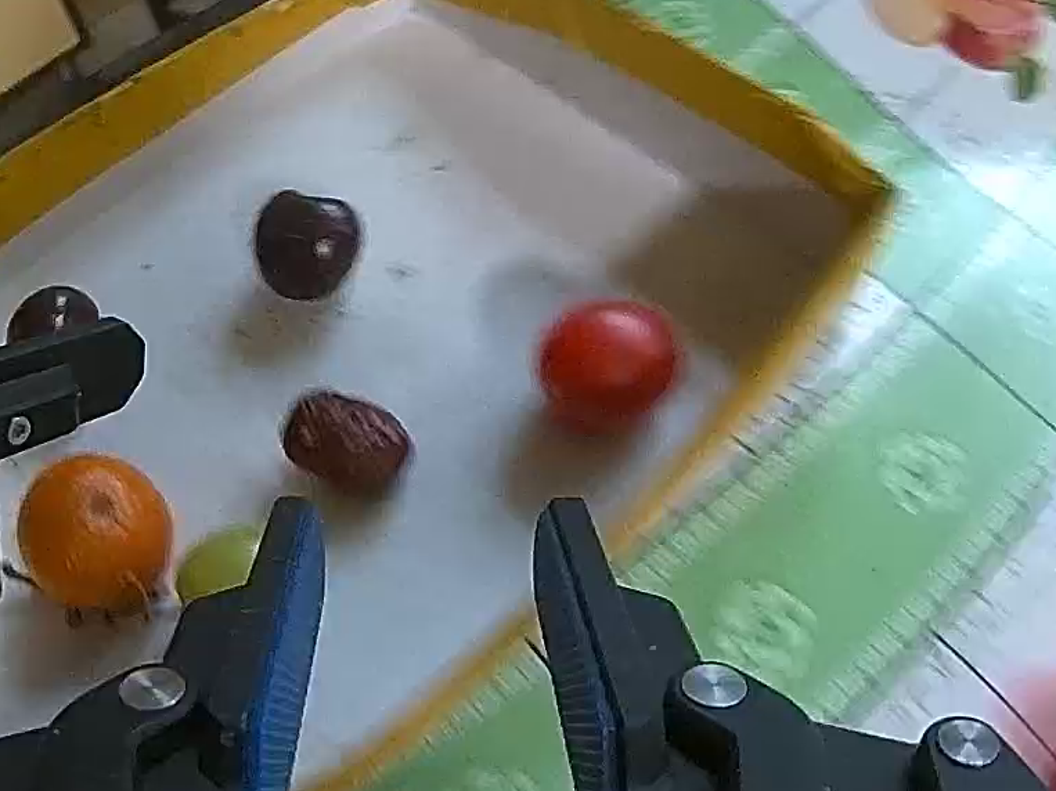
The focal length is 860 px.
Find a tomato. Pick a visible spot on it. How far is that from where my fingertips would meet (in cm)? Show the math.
Where the fingertips would meet: at (420, 545), depth: about 12.9 cm
Tomato: at (611, 361), depth: about 17.9 cm
Ahead = object depth - fingertip depth = 17.9 - 12.9 = 5.0 cm
Right of the fingertips: about 4.1 cm
Down from the fingertips: about -2.6 cm
Total distance = sqrt(ahead^2 + right^2 + down^2) = sqrt(5.0^2 + 4.1^2 + (-2.6)^2) = 7.0 cm
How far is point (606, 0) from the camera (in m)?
0.218
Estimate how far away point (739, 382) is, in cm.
19.7
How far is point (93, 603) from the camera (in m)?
0.170
